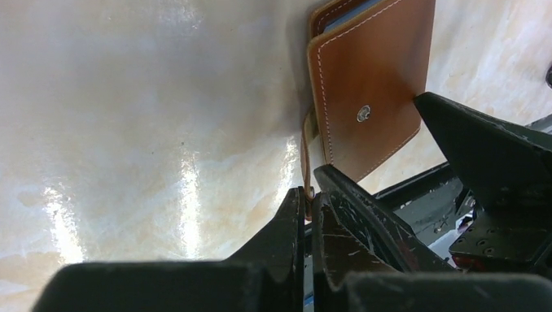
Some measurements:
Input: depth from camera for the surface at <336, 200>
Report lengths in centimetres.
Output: ~15.7 centimetres.
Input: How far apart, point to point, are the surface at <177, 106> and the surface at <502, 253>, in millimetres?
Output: ~156 millimetres.
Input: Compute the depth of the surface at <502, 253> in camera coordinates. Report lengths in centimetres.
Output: ~15.3 centimetres.
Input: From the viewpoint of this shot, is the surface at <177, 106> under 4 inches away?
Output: No.
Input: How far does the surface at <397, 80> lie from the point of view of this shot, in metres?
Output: ~0.169 metres.
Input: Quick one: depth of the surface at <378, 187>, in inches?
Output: ~10.3 inches.
